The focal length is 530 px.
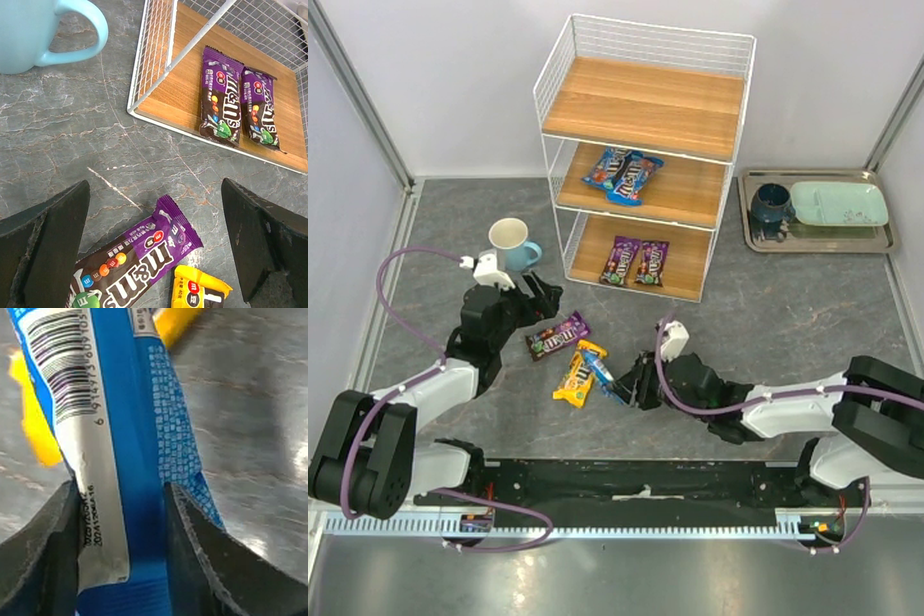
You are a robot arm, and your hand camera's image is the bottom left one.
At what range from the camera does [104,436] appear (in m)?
0.14

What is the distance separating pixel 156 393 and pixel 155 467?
20mm

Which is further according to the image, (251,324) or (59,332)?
(251,324)

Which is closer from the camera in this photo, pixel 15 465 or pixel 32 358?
pixel 32 358

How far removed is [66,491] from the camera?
0.13 metres

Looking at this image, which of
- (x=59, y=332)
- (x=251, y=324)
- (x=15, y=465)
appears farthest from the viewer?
(x=15, y=465)

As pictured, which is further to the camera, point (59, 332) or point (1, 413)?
point (1, 413)

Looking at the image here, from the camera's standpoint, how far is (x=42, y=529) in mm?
107

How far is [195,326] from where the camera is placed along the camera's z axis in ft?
0.68

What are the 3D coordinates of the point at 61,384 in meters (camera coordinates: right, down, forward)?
(-0.024, -0.020, 0.133)

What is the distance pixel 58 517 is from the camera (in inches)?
4.50

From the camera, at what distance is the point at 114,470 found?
136 millimetres

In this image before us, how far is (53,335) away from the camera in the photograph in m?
0.13

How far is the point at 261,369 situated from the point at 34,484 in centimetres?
12.2

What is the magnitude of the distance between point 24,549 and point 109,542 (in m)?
0.04

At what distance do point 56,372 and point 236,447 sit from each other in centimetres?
8.4

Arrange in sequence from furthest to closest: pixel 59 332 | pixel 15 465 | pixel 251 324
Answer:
pixel 15 465, pixel 251 324, pixel 59 332

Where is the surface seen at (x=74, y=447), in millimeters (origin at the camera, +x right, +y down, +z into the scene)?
(-20, -4, 133)

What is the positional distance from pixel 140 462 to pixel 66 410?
2.4 cm

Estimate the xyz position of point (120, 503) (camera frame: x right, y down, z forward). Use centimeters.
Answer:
(-0.9, 1.1, 13.6)

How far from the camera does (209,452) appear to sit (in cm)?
20.1

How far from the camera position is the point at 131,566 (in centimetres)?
13.7

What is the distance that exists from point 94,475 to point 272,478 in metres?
0.08
